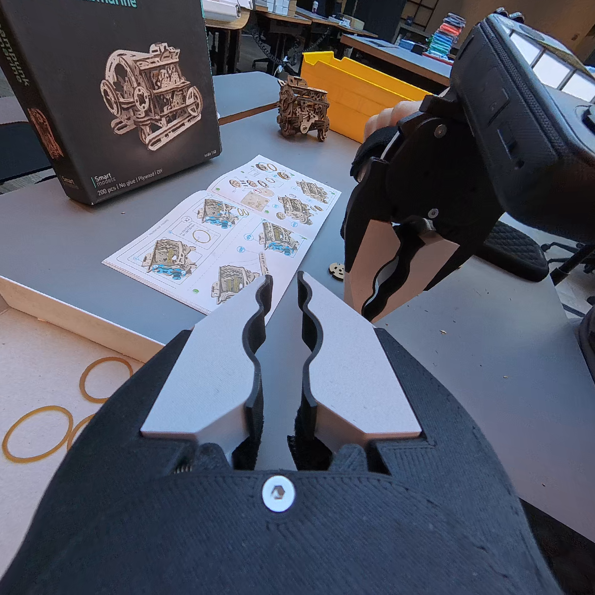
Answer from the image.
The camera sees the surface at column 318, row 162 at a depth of 484 mm.
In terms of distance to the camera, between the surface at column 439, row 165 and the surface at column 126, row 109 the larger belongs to the surface at column 126, row 109.
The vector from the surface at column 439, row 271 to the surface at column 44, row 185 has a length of 357 mm.
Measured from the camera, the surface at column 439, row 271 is 199 mm away.
